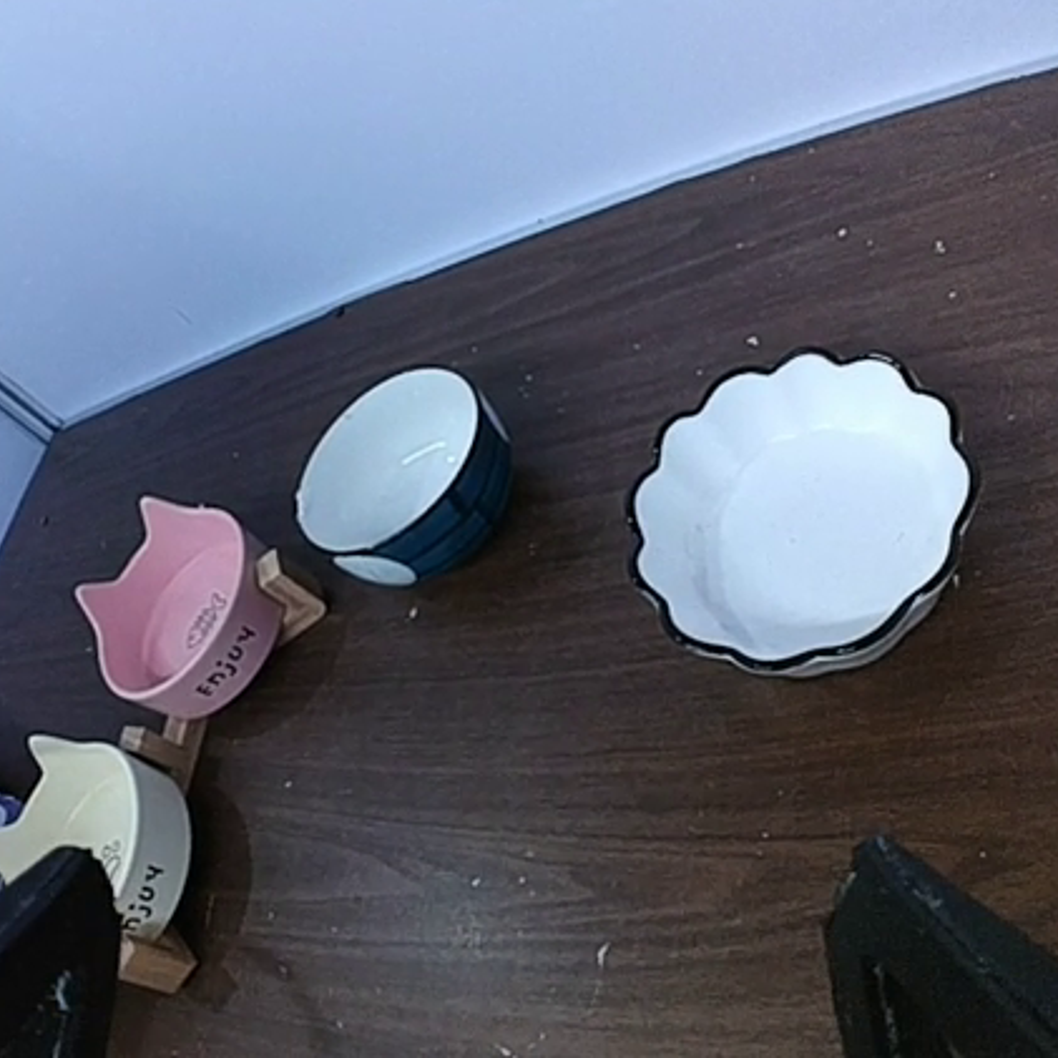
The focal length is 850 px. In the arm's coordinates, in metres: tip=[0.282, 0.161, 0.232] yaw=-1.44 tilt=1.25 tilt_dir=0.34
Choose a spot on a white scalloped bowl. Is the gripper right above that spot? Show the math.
White scalloped bowl: at (802, 506)
Spot straight below the gripper: (826, 1001)
Offset right in the picture ≈ 0.036 m, after correcting for the viewing angle (in raw pixels, the point is left of the landing spot)
Offset up in the picture ≈ 0.192 m
Picture right, in the arm's axes = (cos(yaw), sin(yaw)) = (cos(-1.44), sin(-1.44)) = (0.130, -0.991)
Picture up, in the arm's axes = (-sin(yaw), cos(yaw)) = (0.991, 0.130)
Move = offset right × picture right + offset up × picture up = 0.036 × (0.130, -0.991) + 0.192 × (0.991, 0.130) = (0.195, -0.011) m
New position = tip + move = (0.282, 0.161) + (0.195, -0.011) = (0.477, 0.150) m
Length of the move = √(0.195² + (-0.011)²) = 0.195 m
Lined up (within 0.02 m)? 0.195 ≥ 0.02, so no
